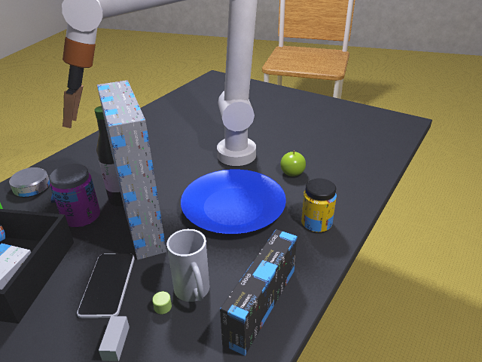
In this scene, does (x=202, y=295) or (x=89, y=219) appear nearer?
(x=202, y=295)

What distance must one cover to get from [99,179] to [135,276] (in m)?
0.36

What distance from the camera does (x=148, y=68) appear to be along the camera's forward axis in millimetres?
3586

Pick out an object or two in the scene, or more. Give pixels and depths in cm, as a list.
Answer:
- plate [233,201]: 97.6 cm
- box [133,167]: 71.8 cm

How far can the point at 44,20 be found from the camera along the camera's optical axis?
428.4 centimetres

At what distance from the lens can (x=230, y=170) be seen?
1.04 metres

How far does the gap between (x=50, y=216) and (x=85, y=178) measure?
0.335 feet

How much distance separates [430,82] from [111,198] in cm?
298.6

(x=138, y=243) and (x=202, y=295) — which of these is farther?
(x=138, y=243)

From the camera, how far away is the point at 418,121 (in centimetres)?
130.0

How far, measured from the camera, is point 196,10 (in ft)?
13.81

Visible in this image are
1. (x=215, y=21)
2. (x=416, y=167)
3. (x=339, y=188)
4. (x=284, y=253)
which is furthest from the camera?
(x=215, y=21)

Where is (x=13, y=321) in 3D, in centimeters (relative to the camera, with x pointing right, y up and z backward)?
(-38.5, -23.8, -71.5)

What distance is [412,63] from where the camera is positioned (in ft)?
11.77

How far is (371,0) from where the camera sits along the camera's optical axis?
372.5 centimetres

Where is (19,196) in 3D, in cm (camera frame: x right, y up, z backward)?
(-52.6, -3.7, -100.3)

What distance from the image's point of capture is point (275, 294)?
0.72m

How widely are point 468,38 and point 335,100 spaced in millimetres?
2961
